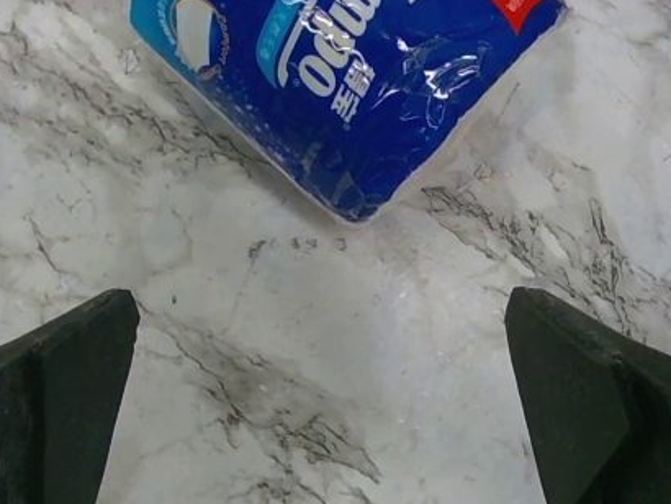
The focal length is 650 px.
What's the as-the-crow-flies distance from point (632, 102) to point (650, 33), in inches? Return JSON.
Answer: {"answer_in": 1.4}
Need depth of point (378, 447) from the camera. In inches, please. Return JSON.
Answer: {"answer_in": 10.9}
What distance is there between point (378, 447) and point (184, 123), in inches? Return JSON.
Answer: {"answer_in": 6.4}
